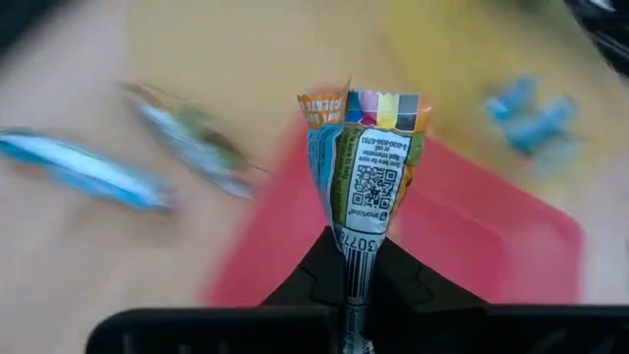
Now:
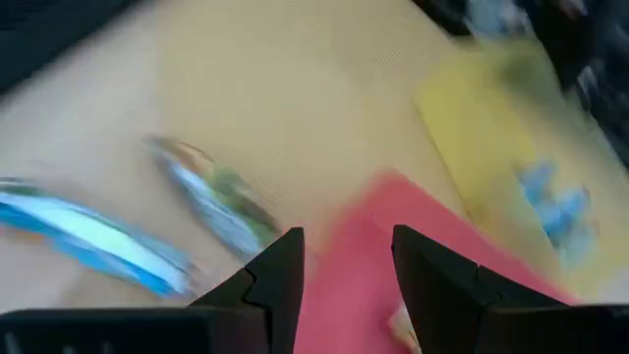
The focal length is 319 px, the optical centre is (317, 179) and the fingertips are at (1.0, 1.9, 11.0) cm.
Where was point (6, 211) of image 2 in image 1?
[8, 148]
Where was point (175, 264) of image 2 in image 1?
[150, 186]
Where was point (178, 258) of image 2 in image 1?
[153, 182]
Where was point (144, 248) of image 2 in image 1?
[121, 172]
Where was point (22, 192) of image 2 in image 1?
[16, 132]
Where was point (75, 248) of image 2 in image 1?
[66, 176]
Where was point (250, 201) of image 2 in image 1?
[212, 130]
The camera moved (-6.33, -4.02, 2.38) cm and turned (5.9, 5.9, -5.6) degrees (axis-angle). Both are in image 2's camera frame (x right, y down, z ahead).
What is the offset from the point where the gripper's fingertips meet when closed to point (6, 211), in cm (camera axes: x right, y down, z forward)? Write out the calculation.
Same point in image 1: (8, 148)
Lens distortion: small
Corrected for the turn = (8, 148) rotated by (-5.9, -5.9, 5.6) degrees = (-56, 144)
Shift in y = 144 − 211 = -67 px
Pixels from centre = 144 − 179 = -35 px
Depth = (focal length × move down − pixels from centre × move ahead) ÷ shift = (319 × (-4.02) − (-35) × 2.38) ÷ (-67) = (-1282.38 − (-83.3)) ÷ (-67) = -1199.08 ÷ (-67) = 17.9 cm
Right of the camera ≈ -17.7 cm
Down from the camera ≈ 1.8 cm
From the fingertips = (right, down, depth) − fingertips = (-17.7, 1.8, 17.9) − (1.0, 1.9, 11.0) = (-18.7, -0.1, 6.9) cm
Between the fingers? no
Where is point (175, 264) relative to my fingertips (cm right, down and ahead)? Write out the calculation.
Same point in image 1: (150, 186)
Lens distortion: small
Corrected for the turn = (150, 186) rotated by (-5.9, -5.9, 5.6) degrees = (103, 201)
Shift in x = 103 − 175 = -72 px
Pixels from centre = 103 − 317 = -214 px
Depth = (focal length × move right − pixels from centre × move ahead) ÷ shift = (319 × (-6.33) − (-214) × 2.38) ÷ (-72) = (-2019.27 − (-509.32)) ÷ (-72) = -1509.95 ÷ (-72) = 21.0 cm
Right of the camera = (x − centre x) × depth ÷ focal length = (175 − 317) × 21.0 ÷ 319 = -9.3 cm
Down from the camera = (y − centre y) × depth ÷ focal length = (264 − 179) × 21.0 ÷ 319 = 5.6 cm
From the fingertips = (right, down, depth) − fingertips = (-9.3, 5.6, 21.0) − (1.0, 1.9, 11.0) = (-10.3, 3.7, 10.0) cm
Between the fingers? no
